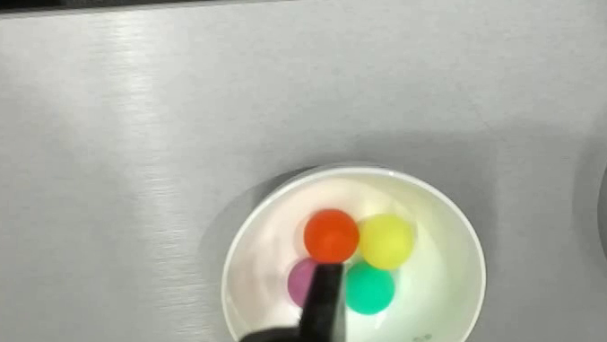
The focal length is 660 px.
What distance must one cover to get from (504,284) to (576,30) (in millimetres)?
207

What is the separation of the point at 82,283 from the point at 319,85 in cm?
23.2

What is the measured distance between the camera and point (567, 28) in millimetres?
451

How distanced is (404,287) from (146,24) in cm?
26.1

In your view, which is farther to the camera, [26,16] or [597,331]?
[597,331]

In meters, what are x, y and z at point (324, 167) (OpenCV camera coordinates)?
(0.014, -0.002, 0.437)

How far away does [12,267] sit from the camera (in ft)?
1.674

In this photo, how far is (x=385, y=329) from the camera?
0.500 m

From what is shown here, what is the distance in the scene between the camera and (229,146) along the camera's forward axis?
1.575 ft

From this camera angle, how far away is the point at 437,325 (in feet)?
1.540

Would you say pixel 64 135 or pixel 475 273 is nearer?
pixel 475 273

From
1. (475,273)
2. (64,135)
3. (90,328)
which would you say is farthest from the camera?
(90,328)

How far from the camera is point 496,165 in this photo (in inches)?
19.11

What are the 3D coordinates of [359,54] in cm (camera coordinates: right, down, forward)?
(4.0, -8.1, 45.9)

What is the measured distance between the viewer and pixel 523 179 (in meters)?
0.489

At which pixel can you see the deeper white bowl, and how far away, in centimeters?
(444, 275), 47.5 centimeters

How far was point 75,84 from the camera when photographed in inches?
18.36

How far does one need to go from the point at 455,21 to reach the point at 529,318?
0.256 meters
